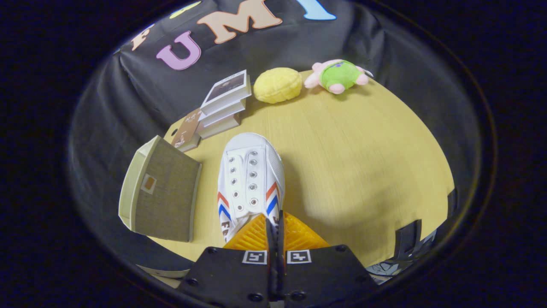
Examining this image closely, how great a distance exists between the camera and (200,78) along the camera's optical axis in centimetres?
60.2

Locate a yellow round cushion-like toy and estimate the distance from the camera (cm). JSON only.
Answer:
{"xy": [278, 84], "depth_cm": 32.7}

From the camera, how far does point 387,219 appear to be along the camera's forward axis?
6.01 inches

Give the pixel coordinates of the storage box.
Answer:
[160, 192]

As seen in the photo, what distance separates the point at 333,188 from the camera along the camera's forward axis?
0.216 m

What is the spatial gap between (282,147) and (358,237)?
246 millimetres

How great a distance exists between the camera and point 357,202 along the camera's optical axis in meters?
0.188

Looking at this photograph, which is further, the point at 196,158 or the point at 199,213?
the point at 196,158

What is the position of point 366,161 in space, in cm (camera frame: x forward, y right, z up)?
(21.5, 16.0, -0.5)

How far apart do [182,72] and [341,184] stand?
99.4 cm

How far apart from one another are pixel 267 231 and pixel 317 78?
0.394m

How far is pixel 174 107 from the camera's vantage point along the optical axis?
0.742 m

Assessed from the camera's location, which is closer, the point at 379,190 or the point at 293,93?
the point at 379,190

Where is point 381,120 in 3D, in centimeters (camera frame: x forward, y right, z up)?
(23.9, 23.7, 10.1)

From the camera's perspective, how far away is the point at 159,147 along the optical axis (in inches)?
9.76

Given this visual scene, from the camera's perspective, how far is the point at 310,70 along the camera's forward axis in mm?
520

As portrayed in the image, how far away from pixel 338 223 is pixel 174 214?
34.6 centimetres

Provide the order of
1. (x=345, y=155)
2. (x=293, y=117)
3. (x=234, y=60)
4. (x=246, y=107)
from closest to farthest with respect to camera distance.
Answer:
(x=345, y=155), (x=293, y=117), (x=246, y=107), (x=234, y=60)

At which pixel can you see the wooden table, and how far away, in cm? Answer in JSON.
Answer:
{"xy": [363, 171], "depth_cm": 20.9}

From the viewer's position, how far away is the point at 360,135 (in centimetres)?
24.3
